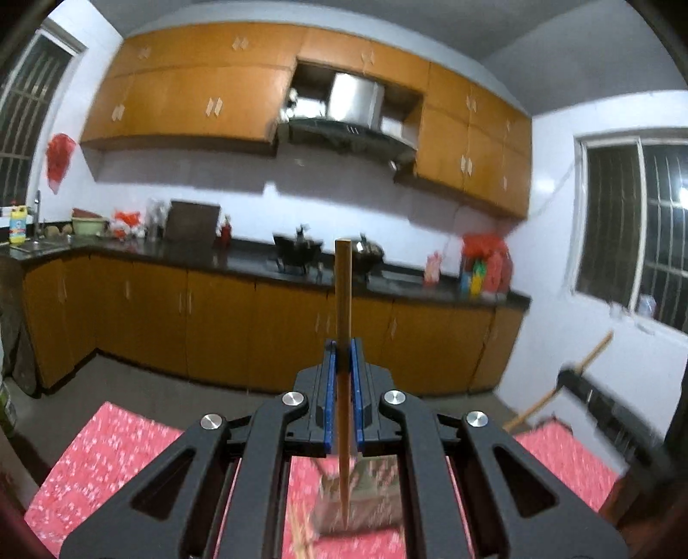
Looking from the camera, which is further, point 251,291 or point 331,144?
point 331,144

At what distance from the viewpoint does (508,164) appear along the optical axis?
165.0cm

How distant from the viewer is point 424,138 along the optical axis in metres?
1.501

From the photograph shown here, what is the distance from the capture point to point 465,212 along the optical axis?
2054 millimetres

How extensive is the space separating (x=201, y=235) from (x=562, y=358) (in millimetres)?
2635

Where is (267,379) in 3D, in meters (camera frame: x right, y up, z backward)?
(-0.434, -0.572, -1.404)

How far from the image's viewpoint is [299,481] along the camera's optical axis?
346 millimetres

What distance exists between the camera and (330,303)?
1.380 m

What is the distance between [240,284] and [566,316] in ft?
6.712

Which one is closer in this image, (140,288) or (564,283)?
(140,288)

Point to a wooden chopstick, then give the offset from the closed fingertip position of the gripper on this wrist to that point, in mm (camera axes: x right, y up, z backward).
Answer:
(344, 292), offset (1, 29, 26)

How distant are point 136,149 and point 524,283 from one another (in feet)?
10.732

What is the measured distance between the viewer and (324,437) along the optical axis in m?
0.065

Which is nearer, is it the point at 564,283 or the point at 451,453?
the point at 451,453

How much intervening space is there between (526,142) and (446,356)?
1.906 m

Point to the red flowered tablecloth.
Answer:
[124, 442]

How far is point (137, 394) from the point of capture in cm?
104.6

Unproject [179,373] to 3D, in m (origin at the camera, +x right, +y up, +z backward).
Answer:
(-0.982, -0.569, -1.302)

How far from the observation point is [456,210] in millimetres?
2033

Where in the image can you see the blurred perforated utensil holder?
(369,493)
